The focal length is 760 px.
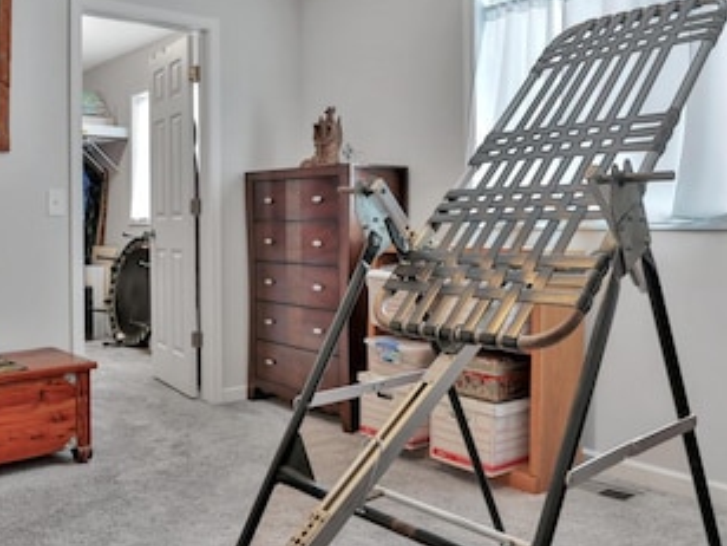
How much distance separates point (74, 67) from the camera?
12.1 feet

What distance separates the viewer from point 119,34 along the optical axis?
19.5 ft

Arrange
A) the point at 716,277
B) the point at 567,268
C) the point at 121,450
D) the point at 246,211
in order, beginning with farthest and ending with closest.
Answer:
the point at 246,211, the point at 121,450, the point at 716,277, the point at 567,268

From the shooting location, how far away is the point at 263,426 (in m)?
3.90

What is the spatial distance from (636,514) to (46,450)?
2310mm

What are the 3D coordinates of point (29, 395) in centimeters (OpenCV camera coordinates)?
(-138, 50, 311)

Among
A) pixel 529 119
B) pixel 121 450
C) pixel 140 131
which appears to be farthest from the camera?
pixel 140 131

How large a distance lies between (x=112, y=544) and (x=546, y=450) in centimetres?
164

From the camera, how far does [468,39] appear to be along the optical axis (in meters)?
3.69

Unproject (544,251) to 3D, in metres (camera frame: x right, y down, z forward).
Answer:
(0.37, -0.05, 1.60)

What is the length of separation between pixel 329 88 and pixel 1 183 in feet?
6.35

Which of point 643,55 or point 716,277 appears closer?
point 643,55

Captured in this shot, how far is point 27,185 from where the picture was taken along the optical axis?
360 centimetres

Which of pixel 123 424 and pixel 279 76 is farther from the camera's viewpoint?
pixel 279 76

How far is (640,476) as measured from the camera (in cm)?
315

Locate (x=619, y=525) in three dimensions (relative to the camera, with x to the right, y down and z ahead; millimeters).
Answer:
(856, 845, 2709)

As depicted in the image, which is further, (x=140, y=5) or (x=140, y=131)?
(x=140, y=131)

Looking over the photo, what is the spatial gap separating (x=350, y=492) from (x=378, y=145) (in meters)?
2.97

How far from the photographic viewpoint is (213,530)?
2.59m

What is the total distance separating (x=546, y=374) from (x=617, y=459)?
1609 millimetres

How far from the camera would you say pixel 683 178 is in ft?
9.83

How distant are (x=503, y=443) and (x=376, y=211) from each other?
1630 millimetres

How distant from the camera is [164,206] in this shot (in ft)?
15.4
